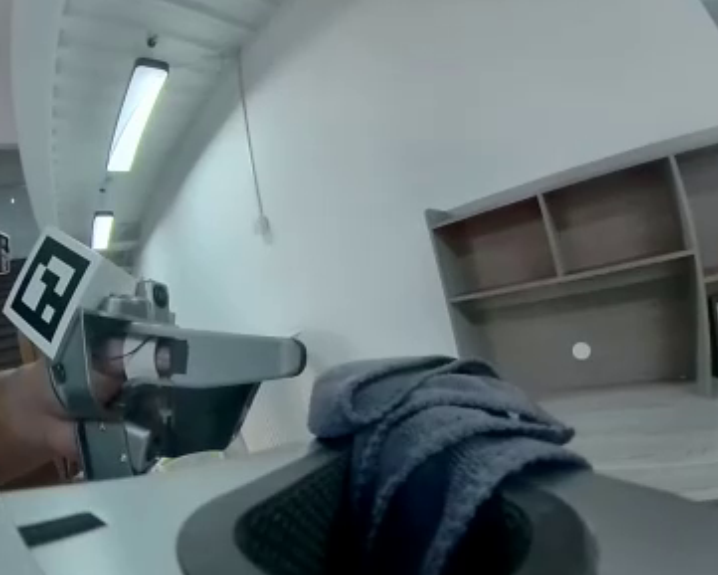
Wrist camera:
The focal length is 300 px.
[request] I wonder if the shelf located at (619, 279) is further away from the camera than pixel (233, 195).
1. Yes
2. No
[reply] 2
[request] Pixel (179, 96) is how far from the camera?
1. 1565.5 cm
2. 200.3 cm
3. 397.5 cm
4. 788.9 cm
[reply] 2
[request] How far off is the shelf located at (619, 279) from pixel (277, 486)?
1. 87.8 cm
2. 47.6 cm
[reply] 1
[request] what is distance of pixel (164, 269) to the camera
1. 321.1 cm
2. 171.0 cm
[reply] 1
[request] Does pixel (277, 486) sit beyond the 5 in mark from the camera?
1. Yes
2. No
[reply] 2
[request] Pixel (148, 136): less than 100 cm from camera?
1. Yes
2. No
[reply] 2
